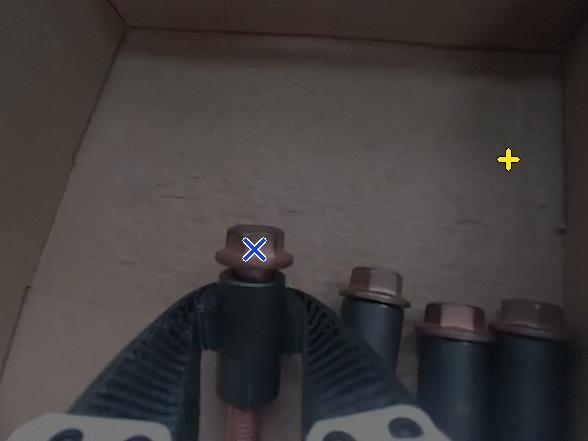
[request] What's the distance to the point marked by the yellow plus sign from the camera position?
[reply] 5.6 inches
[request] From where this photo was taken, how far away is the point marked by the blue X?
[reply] 4.2 inches
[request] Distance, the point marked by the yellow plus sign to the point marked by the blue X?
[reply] 3.7 inches
